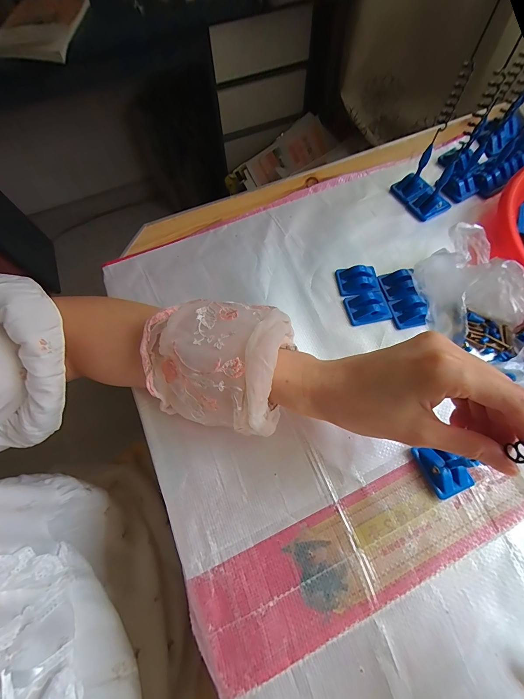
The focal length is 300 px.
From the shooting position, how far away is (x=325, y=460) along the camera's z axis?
0.850ft

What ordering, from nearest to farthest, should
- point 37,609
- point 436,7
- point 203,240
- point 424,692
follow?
1. point 424,692
2. point 37,609
3. point 203,240
4. point 436,7

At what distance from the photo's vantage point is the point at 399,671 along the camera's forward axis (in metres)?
0.21

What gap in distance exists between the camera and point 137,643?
0.33 metres

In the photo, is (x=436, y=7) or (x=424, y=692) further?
(x=436, y=7)

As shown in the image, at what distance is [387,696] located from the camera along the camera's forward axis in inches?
7.88

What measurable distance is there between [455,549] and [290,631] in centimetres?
14.1

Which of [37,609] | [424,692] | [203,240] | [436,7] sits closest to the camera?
[424,692]

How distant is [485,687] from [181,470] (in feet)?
0.85

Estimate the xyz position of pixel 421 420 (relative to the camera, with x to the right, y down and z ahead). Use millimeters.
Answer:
(101, 45, 188)

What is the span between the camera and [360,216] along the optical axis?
14.90 inches

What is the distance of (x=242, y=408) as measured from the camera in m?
0.21

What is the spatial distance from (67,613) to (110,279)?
1.073 ft

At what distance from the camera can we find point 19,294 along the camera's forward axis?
21.6cm

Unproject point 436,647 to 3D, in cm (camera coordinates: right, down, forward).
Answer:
(12.4, 21.1, 21.1)

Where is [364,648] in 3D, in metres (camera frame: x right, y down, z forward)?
(0.072, 0.211, 0.210)

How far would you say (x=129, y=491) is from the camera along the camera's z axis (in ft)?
1.38

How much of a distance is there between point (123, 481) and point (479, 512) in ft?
1.38

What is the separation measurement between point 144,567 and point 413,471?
340 millimetres

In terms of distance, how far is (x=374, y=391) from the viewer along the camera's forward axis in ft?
0.62

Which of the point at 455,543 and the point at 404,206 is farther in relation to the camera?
the point at 404,206

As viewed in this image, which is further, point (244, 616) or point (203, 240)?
point (203, 240)

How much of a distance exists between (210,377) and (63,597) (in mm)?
250
